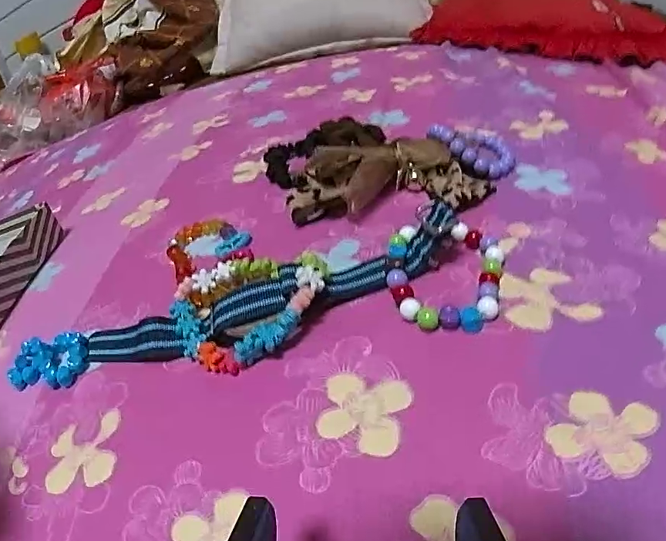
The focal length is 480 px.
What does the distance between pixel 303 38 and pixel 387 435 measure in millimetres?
812

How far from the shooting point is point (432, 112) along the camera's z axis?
1.299ft

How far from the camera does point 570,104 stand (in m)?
0.383

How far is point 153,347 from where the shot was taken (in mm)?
218

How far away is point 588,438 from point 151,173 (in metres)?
0.418

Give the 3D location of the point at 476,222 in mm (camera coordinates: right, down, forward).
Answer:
(79, -29, 256)

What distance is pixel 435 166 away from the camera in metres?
0.293

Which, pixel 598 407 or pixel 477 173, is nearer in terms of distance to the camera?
pixel 598 407

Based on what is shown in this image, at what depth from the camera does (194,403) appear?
196 mm

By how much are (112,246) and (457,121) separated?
28.6cm

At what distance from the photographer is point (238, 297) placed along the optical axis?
22.1 centimetres

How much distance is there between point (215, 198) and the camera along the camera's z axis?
0.345m

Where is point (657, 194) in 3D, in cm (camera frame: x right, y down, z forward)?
(20.5, -6.3, 25.5)

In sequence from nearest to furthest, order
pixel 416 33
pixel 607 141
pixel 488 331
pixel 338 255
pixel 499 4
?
pixel 488 331 → pixel 338 255 → pixel 607 141 → pixel 499 4 → pixel 416 33

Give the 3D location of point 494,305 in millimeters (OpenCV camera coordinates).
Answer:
(69, 13, 195)

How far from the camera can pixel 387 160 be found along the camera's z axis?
27.8cm

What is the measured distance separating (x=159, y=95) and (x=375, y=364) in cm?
86.0

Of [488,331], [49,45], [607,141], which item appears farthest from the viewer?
[49,45]

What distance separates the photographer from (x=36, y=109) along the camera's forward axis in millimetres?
853

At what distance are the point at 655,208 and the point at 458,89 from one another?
249 millimetres

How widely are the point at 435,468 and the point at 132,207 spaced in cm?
33.0

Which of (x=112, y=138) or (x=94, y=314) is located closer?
(x=94, y=314)

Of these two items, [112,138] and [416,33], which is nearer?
[112,138]
